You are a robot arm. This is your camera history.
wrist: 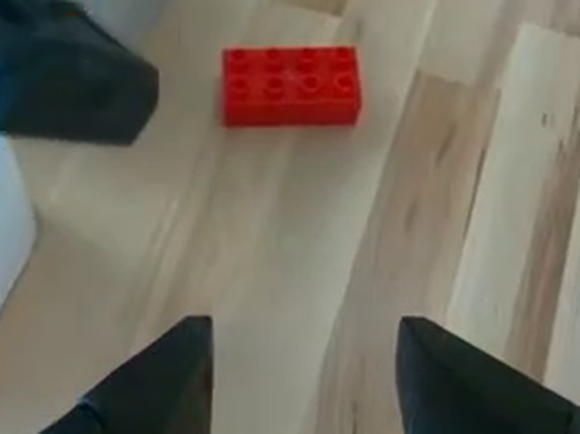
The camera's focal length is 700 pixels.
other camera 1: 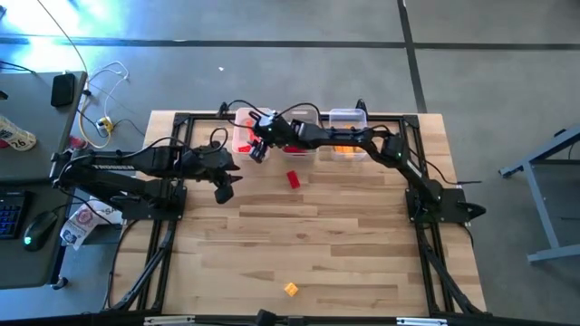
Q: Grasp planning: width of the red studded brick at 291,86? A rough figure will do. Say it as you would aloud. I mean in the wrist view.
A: Four centimetres
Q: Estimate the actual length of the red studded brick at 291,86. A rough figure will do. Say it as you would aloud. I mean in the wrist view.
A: Six centimetres
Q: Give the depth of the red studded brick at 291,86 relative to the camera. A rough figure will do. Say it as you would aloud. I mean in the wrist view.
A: Thirty-two centimetres
